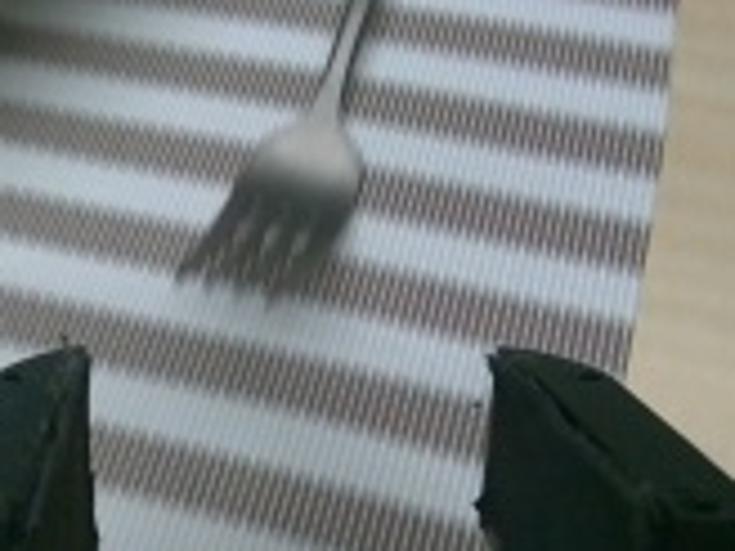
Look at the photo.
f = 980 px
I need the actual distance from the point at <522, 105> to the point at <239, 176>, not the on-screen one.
2.4 in.
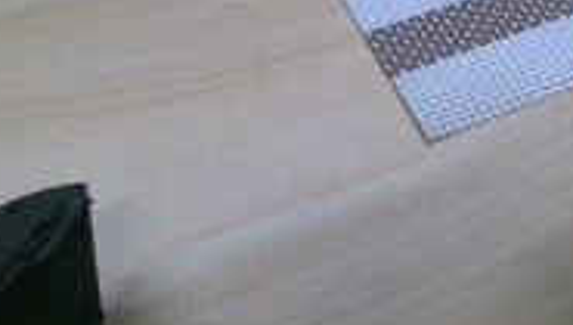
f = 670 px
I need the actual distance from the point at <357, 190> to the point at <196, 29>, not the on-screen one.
1.8 in.
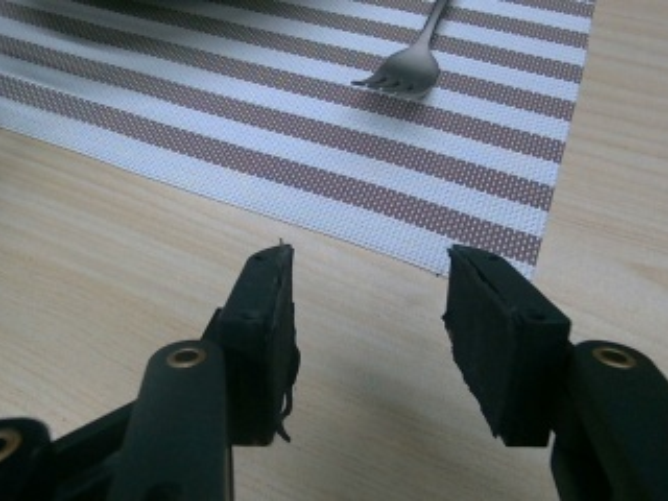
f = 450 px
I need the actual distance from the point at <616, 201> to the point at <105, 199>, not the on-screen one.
7.3 in.
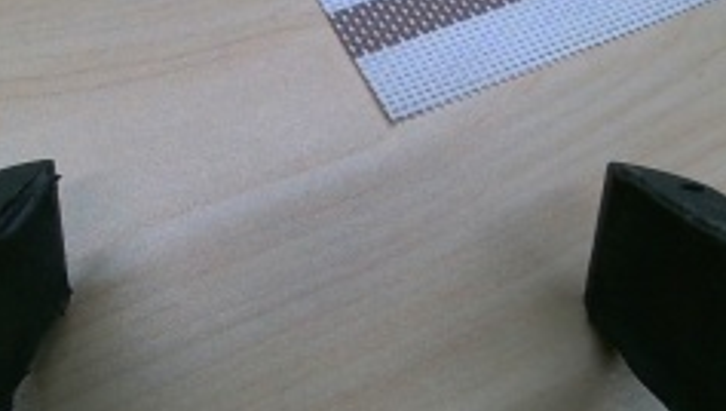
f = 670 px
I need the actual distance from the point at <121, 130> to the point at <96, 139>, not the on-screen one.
0.2 in.
